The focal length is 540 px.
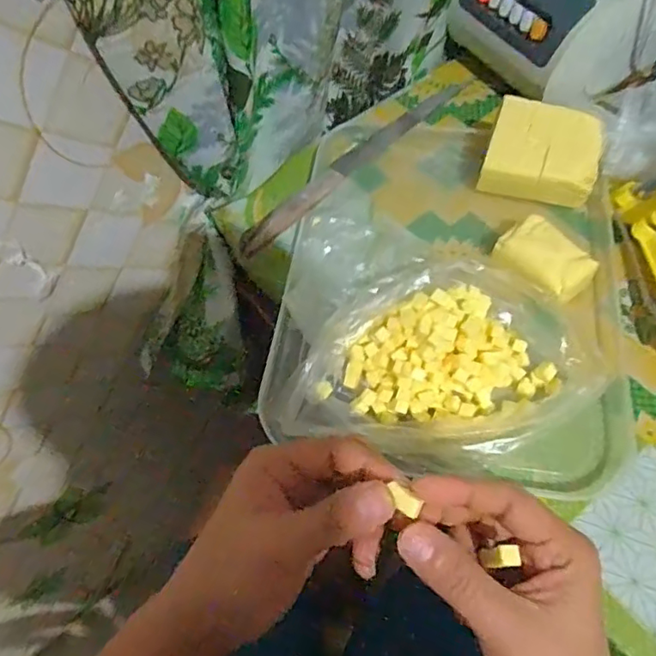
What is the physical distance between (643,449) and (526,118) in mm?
260

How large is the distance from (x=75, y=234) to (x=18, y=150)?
8.5 cm

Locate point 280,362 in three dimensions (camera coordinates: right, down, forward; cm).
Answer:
(-3.5, 2.5, 39.6)

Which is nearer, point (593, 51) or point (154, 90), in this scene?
point (154, 90)

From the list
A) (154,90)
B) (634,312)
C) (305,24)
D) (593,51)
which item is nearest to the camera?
(154,90)

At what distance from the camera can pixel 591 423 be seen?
0.362m

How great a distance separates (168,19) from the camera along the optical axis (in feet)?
0.910

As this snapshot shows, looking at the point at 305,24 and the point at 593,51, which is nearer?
the point at 305,24

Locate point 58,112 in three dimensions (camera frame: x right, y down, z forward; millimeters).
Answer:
(-171, -136, 345)

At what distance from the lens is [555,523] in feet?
0.800

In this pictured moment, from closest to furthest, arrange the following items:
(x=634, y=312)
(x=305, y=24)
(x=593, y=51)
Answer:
(x=305, y=24) → (x=634, y=312) → (x=593, y=51)

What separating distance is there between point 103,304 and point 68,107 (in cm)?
19.0

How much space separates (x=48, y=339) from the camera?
47.5 cm

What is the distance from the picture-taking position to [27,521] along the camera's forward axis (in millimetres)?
645

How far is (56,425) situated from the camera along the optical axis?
560mm

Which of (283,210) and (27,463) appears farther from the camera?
(27,463)

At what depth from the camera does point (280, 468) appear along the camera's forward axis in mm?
271

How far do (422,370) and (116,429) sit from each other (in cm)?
42.5

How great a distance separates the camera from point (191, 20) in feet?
0.932

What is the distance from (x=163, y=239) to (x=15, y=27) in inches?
7.90

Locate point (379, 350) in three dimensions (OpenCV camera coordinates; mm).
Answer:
(35, 15, 369)

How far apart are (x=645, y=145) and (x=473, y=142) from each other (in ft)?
0.447

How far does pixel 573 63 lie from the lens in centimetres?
44.7
